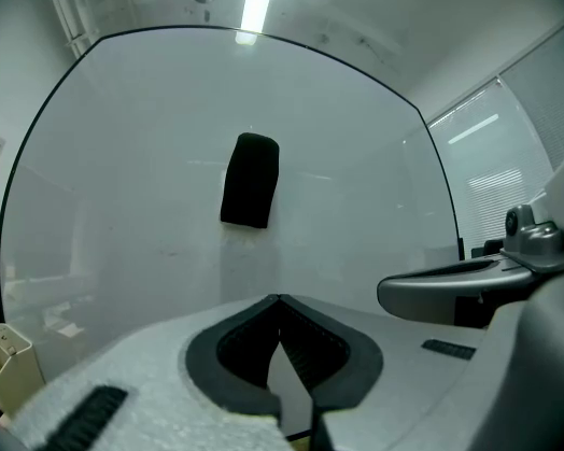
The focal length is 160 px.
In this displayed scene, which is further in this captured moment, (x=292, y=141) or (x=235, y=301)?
(x=292, y=141)

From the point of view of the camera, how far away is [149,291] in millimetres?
141

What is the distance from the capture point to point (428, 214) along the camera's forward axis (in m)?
0.340

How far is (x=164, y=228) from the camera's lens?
15.6 centimetres

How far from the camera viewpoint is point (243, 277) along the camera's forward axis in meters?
0.177

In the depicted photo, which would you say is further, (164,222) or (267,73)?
(267,73)

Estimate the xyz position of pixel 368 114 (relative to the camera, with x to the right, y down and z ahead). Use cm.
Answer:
(21.4, -26.8, 32.0)

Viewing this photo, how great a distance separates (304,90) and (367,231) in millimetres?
292

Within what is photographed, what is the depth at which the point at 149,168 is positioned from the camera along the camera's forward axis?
0.515 feet

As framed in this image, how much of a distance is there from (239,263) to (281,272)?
5.1 cm

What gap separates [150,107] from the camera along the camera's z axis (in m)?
0.163

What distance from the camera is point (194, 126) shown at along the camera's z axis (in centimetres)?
18.2

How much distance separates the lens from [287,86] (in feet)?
0.819

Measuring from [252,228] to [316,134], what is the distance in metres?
0.194

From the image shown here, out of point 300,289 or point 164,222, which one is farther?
point 300,289

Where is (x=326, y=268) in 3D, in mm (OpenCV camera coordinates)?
(60, 58, 213)

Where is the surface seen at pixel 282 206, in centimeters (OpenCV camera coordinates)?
(0.1, -2.5, 20.5)

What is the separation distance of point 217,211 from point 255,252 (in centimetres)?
6.5

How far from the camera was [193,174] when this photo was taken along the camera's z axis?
0.174m

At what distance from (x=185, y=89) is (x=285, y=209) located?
9.81 inches

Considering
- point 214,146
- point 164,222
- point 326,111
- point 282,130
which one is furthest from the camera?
point 326,111

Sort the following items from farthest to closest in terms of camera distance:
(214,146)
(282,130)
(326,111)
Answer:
(326,111) → (282,130) → (214,146)

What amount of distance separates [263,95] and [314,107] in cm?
10.0
